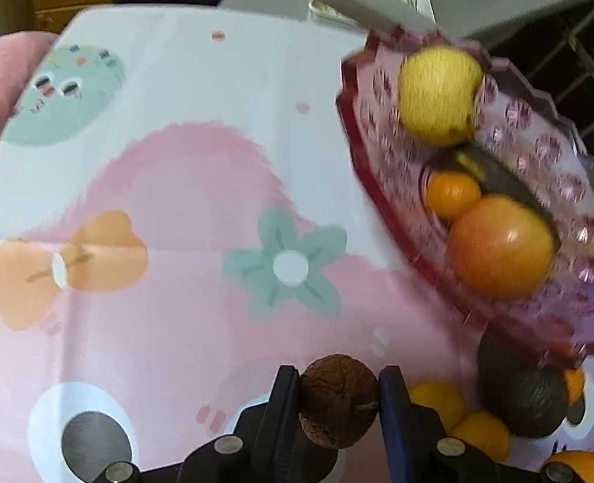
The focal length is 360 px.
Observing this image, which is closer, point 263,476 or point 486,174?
point 263,476

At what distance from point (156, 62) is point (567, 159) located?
1.224 feet

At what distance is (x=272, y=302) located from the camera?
20.2cm

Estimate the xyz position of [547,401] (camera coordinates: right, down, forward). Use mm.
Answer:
(146, 91, 160)

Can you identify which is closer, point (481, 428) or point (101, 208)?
point (481, 428)

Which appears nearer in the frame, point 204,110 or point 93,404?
point 93,404

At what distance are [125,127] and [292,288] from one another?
6.31 inches

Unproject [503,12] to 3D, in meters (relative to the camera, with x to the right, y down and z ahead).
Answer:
(0.284, -0.350, 0.392)

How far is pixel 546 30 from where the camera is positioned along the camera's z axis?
1.984ft

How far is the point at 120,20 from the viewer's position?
0.272m

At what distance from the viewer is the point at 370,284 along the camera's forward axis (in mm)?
221

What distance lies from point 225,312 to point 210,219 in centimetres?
5.7

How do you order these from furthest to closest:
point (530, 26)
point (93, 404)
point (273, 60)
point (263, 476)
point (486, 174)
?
point (530, 26), point (273, 60), point (486, 174), point (93, 404), point (263, 476)

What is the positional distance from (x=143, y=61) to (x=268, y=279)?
0.690 feet

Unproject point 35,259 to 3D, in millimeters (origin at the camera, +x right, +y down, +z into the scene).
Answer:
(-157, 5, 176)

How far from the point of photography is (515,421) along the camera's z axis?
166 mm

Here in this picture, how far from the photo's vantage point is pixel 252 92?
10.38 inches

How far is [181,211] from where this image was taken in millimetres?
211

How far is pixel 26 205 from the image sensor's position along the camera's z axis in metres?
0.187

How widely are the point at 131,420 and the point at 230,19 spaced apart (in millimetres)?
335

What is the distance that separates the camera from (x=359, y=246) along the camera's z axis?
231 mm

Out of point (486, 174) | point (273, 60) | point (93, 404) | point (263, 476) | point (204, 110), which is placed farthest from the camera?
point (273, 60)

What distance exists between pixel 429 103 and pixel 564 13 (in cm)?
75.8
